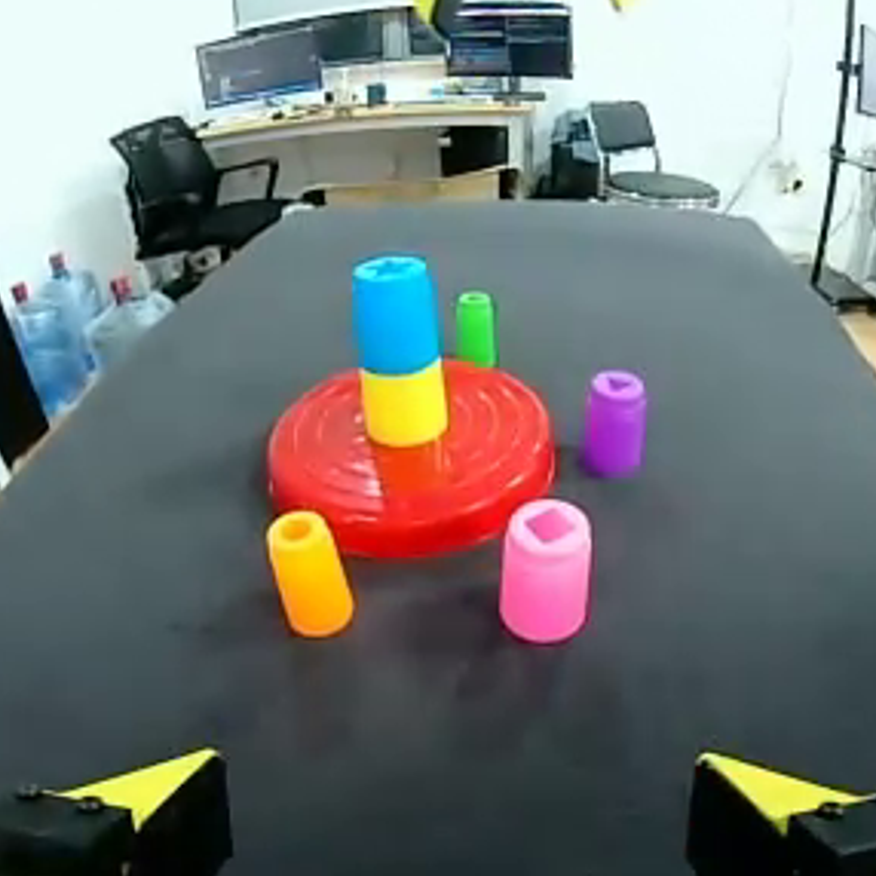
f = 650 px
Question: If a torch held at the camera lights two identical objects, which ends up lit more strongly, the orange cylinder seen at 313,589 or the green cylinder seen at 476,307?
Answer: the orange cylinder

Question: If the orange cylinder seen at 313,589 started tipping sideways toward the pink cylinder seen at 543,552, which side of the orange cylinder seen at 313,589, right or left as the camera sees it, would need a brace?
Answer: right

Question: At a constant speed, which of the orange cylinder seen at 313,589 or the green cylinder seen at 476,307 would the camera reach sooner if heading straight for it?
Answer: the orange cylinder

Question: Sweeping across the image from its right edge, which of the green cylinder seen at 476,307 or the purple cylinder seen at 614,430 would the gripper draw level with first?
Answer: the purple cylinder

